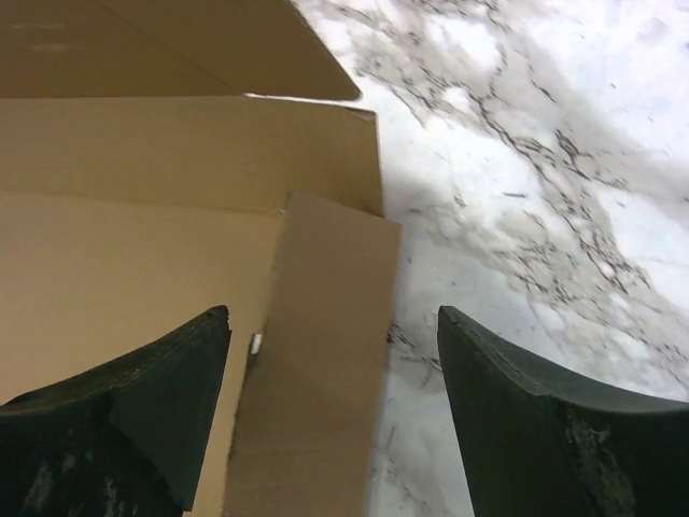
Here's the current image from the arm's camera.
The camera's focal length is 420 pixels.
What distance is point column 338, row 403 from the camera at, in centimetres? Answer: ~15.6 cm.
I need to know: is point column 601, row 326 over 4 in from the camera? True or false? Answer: True.
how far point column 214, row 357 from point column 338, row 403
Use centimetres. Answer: ~5.2 cm.
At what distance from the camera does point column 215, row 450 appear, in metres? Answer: ~0.199 m.
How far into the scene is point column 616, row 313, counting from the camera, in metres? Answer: ~0.162 m.
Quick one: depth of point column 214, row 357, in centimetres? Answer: ~13.0 cm.
